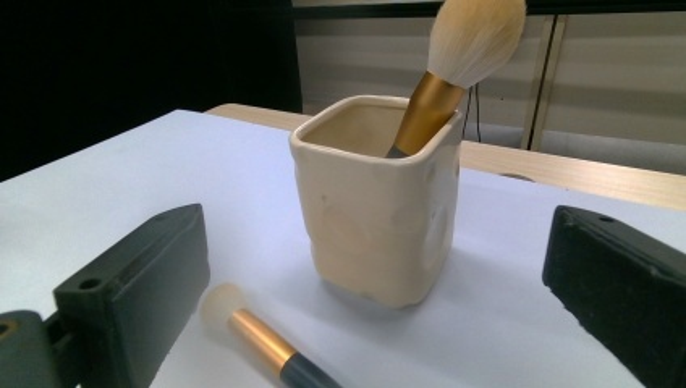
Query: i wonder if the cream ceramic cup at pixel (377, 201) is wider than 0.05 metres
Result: Yes.
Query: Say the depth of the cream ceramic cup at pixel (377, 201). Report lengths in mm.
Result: The camera is 173 millimetres from the cream ceramic cup at pixel (377, 201).
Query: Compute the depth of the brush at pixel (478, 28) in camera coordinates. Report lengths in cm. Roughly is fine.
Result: I'd estimate 16 centimetres.
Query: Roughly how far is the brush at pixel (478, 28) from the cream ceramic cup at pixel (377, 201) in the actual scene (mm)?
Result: I get 93 millimetres.
